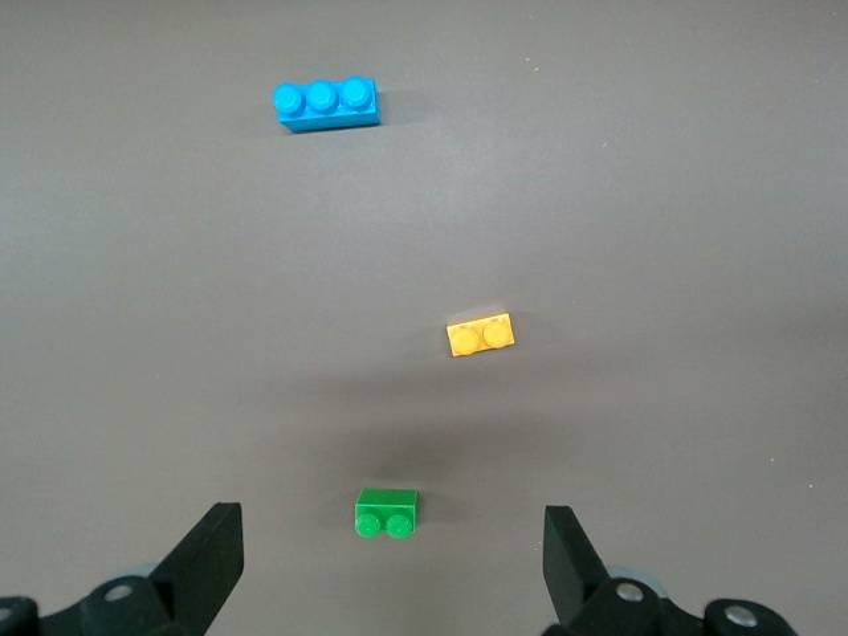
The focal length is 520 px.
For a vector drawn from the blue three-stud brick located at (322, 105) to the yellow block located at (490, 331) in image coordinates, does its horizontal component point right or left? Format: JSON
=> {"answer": "right"}
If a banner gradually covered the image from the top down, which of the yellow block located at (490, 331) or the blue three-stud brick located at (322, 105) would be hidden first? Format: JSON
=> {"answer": "the blue three-stud brick"}
